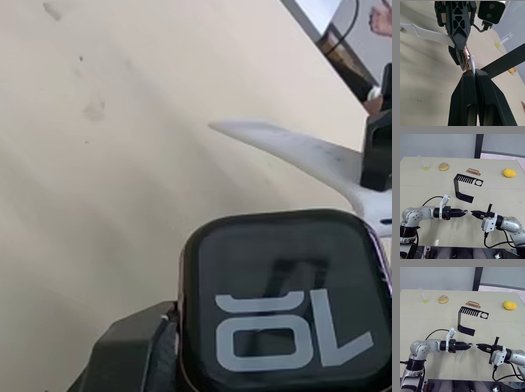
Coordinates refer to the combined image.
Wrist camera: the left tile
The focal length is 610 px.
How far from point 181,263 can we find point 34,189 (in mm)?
115

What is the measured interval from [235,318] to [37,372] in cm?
9.3

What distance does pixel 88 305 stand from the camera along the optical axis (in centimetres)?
19.3

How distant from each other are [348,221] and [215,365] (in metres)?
0.036

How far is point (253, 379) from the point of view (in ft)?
0.272

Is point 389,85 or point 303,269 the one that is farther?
point 389,85

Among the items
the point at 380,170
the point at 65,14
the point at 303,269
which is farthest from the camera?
the point at 65,14

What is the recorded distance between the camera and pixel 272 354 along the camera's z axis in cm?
8.5

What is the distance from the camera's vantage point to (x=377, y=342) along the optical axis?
0.085 meters

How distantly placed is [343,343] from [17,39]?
20.5cm

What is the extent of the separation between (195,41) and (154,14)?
3.4 cm

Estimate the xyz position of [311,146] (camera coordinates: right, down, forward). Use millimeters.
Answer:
(29, -12, 154)

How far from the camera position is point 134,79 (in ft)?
0.991

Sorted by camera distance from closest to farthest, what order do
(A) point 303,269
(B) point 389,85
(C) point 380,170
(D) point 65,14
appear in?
(A) point 303,269, (C) point 380,170, (B) point 389,85, (D) point 65,14

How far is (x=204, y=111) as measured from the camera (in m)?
0.337

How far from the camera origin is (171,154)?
0.936ft

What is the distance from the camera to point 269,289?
94 millimetres

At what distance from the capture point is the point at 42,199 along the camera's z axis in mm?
207

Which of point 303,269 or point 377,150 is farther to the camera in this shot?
point 377,150

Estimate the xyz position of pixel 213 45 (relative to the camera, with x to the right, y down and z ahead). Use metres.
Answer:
(0.012, -0.098, 0.412)

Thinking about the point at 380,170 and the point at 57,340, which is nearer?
the point at 380,170

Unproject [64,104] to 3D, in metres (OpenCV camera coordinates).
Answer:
(-0.051, -0.035, 0.247)
